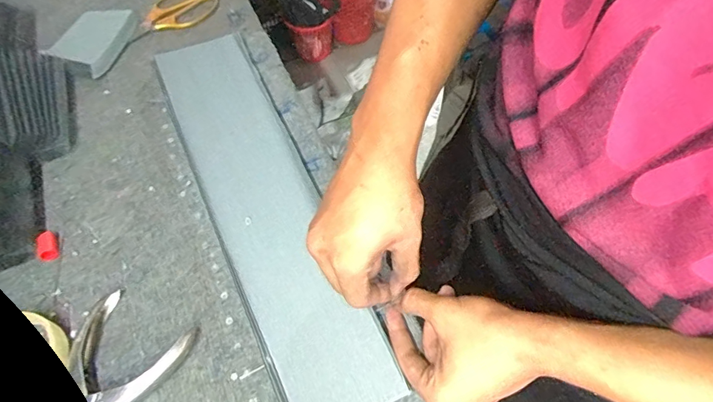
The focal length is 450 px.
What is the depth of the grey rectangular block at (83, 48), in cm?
62.1
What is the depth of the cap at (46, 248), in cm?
46.3
